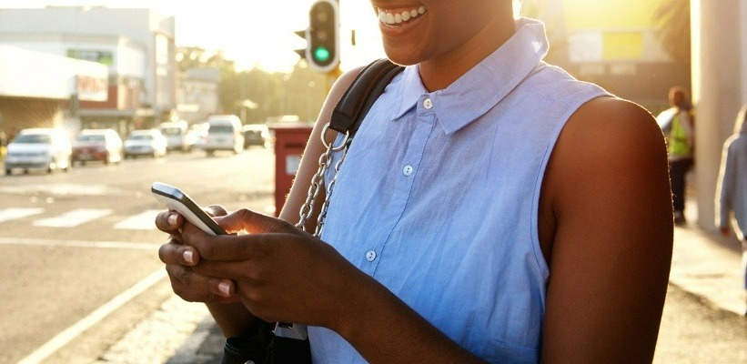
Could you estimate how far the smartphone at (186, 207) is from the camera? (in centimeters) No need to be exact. About 149 centimeters from the camera.
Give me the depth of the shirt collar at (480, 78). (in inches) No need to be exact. Looks like 64 inches.
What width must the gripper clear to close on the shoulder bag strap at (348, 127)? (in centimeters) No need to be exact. Probably around 3 centimeters.
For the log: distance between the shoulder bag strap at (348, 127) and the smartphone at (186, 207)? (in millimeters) Close to 320 millimeters.
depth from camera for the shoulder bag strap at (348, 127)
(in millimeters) About 1752 millimeters from the camera.
